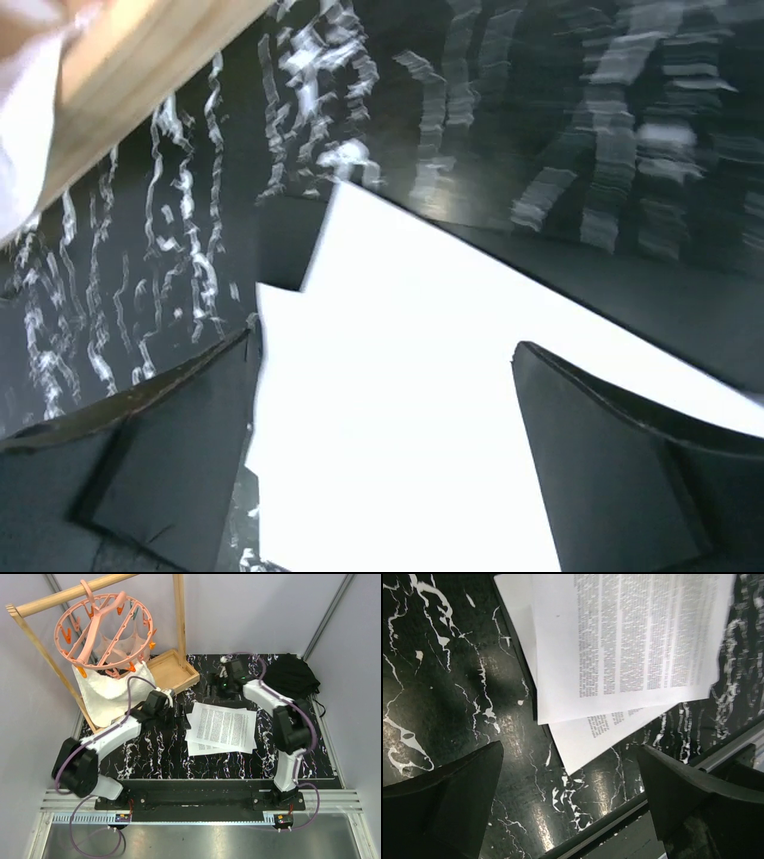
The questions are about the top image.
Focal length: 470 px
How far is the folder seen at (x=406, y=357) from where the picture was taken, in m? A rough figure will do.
0.24 m

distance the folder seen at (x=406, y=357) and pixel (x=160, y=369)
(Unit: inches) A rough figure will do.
8 in

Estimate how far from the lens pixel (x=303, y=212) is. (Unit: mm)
254 mm

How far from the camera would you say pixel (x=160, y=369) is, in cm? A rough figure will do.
35 cm

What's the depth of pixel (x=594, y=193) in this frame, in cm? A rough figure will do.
19 cm

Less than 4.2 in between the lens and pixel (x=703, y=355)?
no

